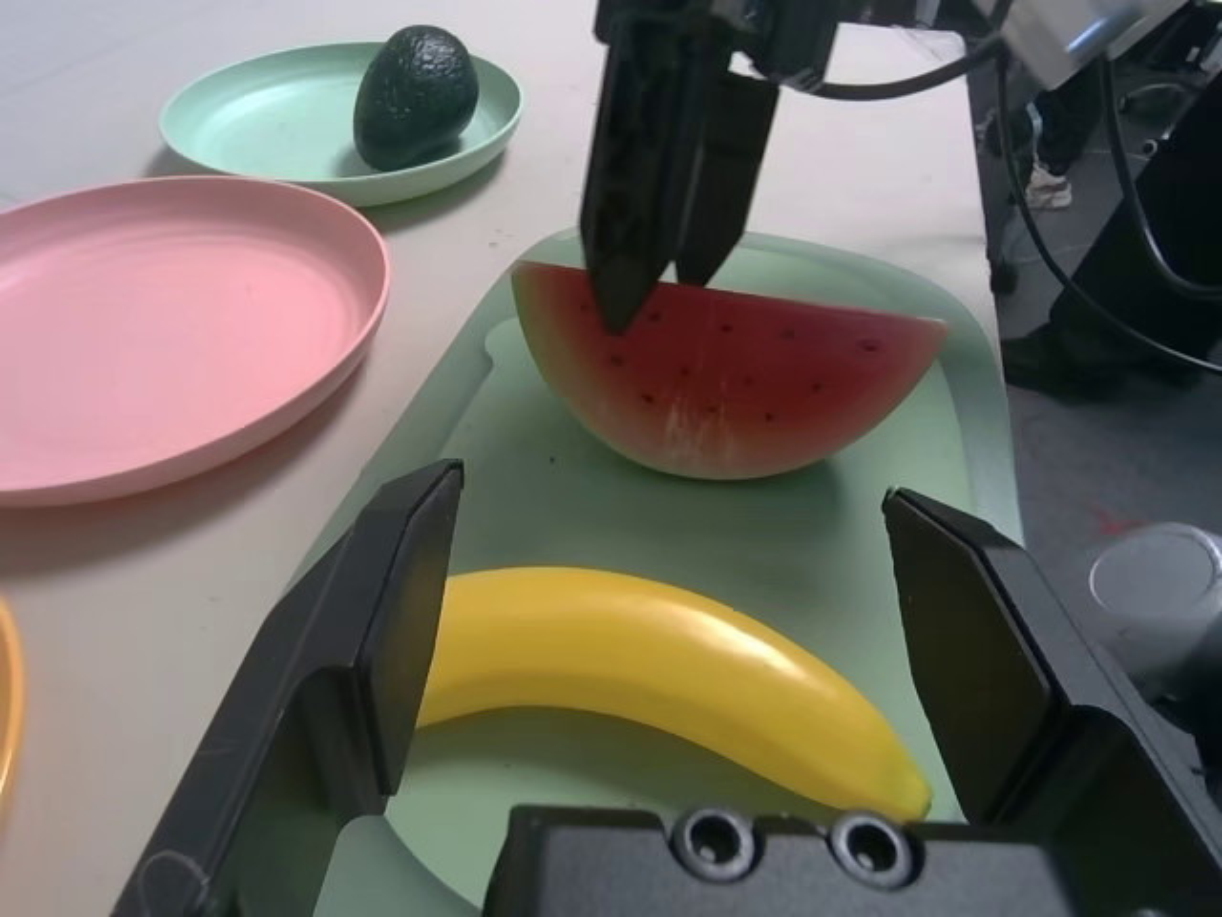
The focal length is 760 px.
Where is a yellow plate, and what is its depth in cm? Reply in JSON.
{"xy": [10, 648], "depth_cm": 18.9}
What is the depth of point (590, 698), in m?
0.17
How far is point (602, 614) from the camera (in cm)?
17.7
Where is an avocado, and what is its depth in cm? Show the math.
Pixel: (417, 94)
Edges: (358, 151), (462, 47)
Apparent span = √((462 − 358)² + (151 − 47)²) = 147 px
Physical span ≈ 8.2 cm
Depth = focal length × physical span / apparent span = 760 × 8.2 / 147 = 42.4 cm
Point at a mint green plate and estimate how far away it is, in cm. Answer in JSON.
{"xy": [270, 115], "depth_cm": 45.2}
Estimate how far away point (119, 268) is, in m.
0.33
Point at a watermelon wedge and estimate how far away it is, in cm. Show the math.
Pixel: (722, 386)
Edges: (533, 358), (892, 409)
Apparent span = √((892 − 533)² + (409 − 358)²) = 363 px
Physical span ≈ 11.0 cm
Depth = focal length × physical span / apparent span = 760 × 11.0 / 363 = 23.0 cm
